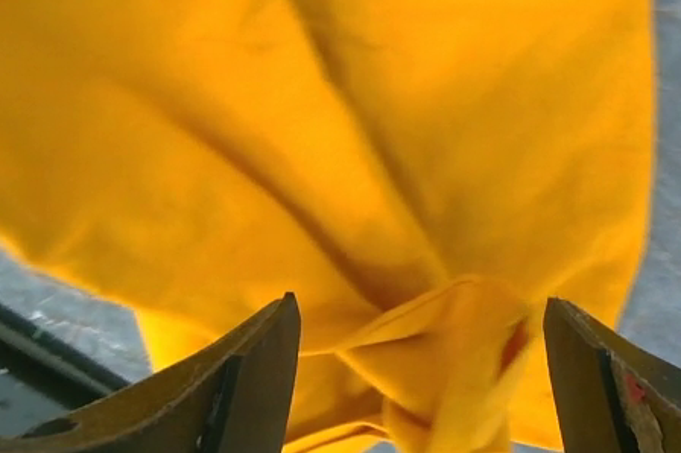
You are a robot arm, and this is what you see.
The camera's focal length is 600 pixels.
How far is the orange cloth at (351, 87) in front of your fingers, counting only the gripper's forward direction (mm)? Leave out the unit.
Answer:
86
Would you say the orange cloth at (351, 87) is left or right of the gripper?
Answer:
left
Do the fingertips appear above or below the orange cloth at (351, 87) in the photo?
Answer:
below
